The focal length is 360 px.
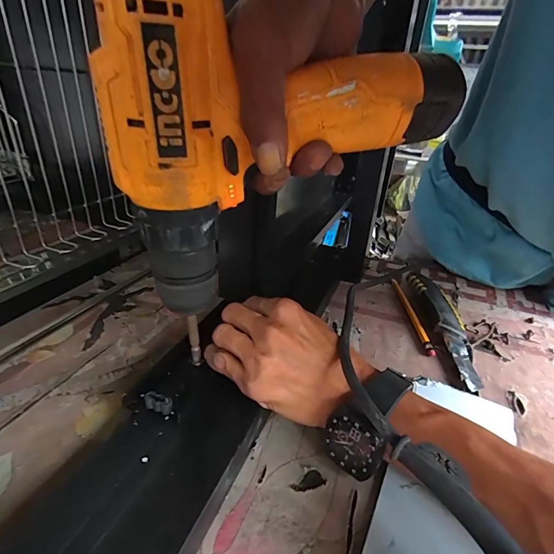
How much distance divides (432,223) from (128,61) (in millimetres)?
403

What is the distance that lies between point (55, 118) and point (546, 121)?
0.452 m

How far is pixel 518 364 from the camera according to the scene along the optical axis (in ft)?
1.102

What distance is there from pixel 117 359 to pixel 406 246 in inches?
15.96

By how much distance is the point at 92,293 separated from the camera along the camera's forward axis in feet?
1.343

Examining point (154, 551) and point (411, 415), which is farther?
point (411, 415)

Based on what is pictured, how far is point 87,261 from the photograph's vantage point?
412 mm

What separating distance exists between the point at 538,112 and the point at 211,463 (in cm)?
27.9

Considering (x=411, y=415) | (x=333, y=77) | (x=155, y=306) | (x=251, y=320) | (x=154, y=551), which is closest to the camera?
(x=154, y=551)

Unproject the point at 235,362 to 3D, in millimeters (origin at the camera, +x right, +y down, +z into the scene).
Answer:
(-28, 58, 244)

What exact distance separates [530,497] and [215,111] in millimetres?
247

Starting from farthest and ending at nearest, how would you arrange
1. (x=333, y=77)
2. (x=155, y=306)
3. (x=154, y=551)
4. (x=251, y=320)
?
(x=155, y=306)
(x=251, y=320)
(x=333, y=77)
(x=154, y=551)

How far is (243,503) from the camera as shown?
8.33 inches

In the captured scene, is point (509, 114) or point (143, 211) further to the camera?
point (509, 114)

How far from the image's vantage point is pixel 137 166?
7.22 inches

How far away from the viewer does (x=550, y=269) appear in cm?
39.0

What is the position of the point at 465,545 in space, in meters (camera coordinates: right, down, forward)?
(0.106, 0.151, 0.190)

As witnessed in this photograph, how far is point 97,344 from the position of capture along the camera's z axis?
33.5 cm

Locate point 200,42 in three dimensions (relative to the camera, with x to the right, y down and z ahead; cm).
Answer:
(-3.4, -10.5, 16.8)

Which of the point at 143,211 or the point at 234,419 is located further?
the point at 234,419

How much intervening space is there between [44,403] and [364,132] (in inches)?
11.54

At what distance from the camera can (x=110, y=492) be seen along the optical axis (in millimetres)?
191

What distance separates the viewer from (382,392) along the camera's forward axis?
224mm
